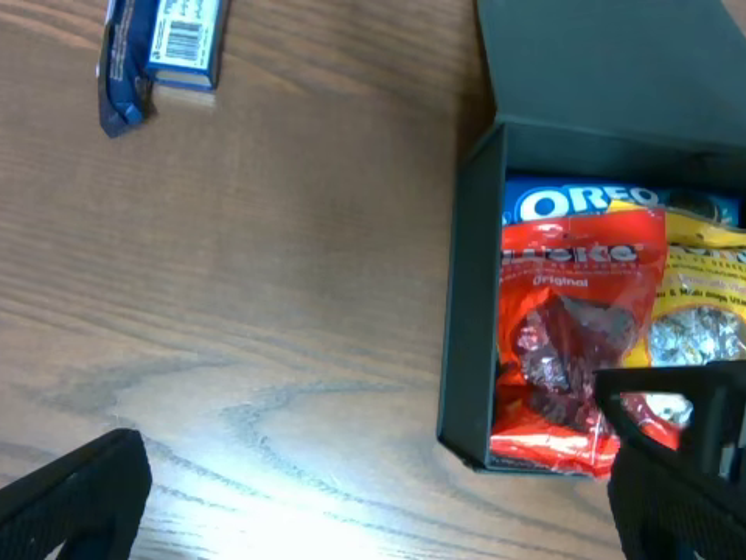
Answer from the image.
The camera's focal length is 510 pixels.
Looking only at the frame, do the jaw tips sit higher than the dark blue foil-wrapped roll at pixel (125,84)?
No.

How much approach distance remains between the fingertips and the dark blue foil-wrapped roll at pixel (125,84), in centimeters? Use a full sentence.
The axial distance from the jaws to the dark blue foil-wrapped roll at pixel (125,84) is 24.8 centimeters.

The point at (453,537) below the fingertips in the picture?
Yes.

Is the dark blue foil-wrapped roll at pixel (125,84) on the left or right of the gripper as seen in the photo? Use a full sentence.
Relative to my fingers, the dark blue foil-wrapped roll at pixel (125,84) is on my left.

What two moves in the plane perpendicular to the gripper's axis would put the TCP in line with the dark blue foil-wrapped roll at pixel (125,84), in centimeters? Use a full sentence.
To center the dark blue foil-wrapped roll at pixel (125,84) on the tool axis, the gripper moves 14.9 centimeters to the left and 4.6 centimeters up.

